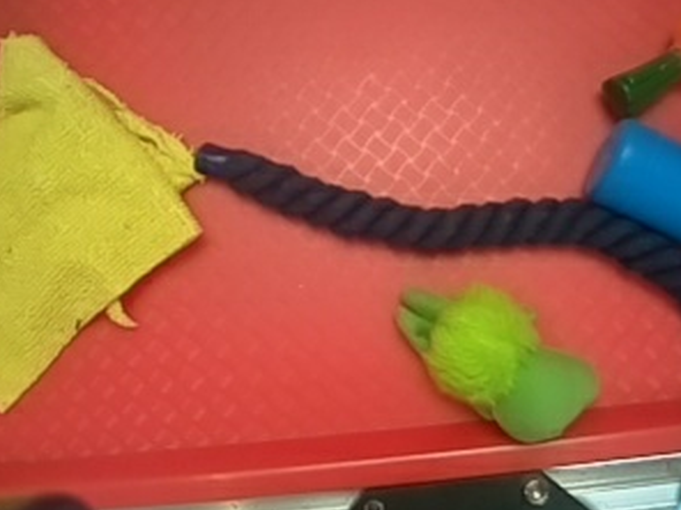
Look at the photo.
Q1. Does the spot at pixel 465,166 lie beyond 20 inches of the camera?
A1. No

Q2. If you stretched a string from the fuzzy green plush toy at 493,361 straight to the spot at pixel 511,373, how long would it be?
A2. They're about 0.3 inches apart.

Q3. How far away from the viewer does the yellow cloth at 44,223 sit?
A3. Around 11.0 inches.

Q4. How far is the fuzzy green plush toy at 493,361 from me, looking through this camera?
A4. Roughly 9.8 inches from the viewpoint.

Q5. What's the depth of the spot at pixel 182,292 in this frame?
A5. About 11.2 inches from the camera.

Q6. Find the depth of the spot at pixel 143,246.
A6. Looks like 11.0 inches.

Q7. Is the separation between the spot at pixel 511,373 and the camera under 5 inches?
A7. No

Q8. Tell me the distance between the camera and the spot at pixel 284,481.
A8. Somewhere near 10.5 inches.

